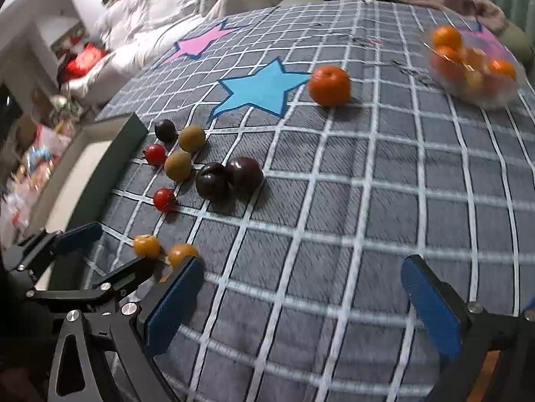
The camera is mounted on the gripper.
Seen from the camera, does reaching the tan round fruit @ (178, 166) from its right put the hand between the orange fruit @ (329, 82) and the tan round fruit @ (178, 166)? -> Yes
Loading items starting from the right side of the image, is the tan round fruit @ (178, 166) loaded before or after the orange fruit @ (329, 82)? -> After
